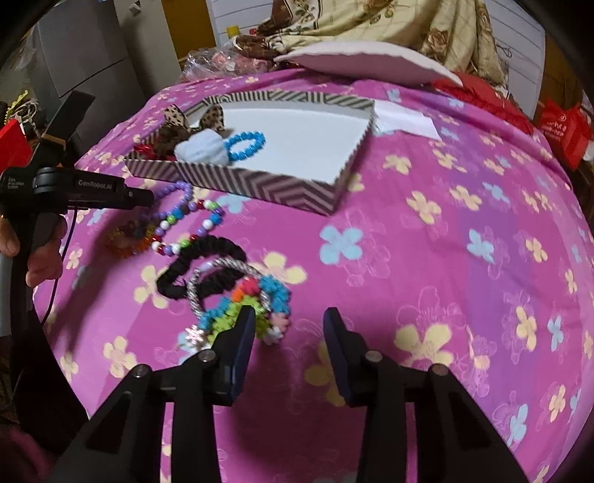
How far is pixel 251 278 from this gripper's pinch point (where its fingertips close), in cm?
3.9

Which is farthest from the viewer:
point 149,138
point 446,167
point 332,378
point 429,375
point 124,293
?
point 149,138

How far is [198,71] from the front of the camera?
0.659 metres

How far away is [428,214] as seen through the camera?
0.181 meters

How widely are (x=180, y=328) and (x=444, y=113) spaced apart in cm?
56.9

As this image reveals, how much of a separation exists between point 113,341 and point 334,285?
0.643 feet

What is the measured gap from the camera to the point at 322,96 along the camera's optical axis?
292mm

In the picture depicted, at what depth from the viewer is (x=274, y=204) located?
0.209 m

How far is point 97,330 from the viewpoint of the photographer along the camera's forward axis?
0.505 feet

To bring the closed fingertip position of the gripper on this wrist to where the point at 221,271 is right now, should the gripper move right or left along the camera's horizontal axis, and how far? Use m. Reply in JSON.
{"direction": "left", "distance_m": 0.049}

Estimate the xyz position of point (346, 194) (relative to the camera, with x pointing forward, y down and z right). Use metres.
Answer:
(0.203, -0.056, 0.056)

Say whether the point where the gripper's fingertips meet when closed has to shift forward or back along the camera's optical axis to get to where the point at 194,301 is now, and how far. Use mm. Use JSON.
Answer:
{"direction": "forward", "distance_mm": 22}

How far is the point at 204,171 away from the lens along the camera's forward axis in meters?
0.210

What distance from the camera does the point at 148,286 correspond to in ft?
0.576

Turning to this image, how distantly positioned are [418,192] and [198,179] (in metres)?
0.233

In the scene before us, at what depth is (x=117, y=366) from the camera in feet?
0.441

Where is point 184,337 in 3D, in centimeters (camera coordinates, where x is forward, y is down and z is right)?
(14.7, 6.1, -7.5)

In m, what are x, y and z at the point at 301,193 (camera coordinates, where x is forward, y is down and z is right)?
(0.181, -0.050, 0.012)

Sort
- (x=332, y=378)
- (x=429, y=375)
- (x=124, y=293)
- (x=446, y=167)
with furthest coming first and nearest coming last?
(x=446, y=167) → (x=124, y=293) → (x=332, y=378) → (x=429, y=375)

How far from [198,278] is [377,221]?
15.3 cm

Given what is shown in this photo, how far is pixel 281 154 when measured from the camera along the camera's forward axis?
254 millimetres

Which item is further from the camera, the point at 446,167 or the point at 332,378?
the point at 446,167

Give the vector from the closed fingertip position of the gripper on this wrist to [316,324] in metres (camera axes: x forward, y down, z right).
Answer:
(0.014, 0.009, 0.018)

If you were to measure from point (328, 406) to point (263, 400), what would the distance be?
4.0 cm

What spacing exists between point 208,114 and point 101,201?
0.215 m

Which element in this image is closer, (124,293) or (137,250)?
(124,293)

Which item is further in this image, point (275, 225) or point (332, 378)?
point (275, 225)
